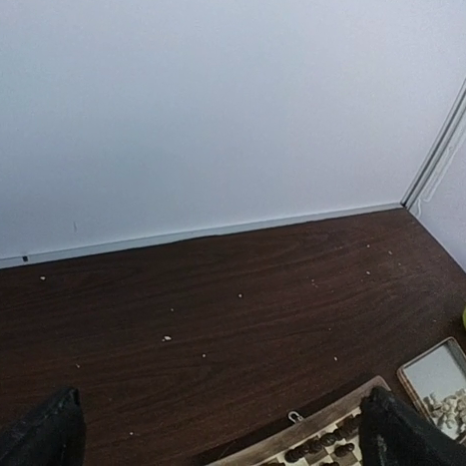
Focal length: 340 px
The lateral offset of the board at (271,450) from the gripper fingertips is 57 millimeters right.
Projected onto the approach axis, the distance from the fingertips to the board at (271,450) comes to 137 millimeters.
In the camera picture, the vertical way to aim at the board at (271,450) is down.
